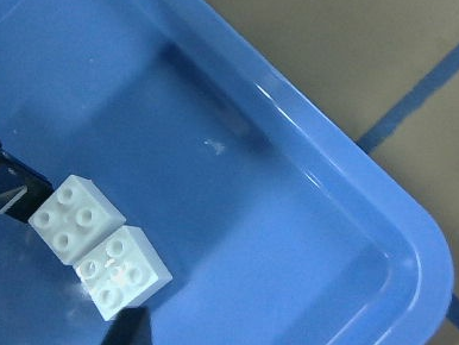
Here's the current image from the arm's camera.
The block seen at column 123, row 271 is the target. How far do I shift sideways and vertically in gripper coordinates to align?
left: 0.084 metres, down: 0.026 metres
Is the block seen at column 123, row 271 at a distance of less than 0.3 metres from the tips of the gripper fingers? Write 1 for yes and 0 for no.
1
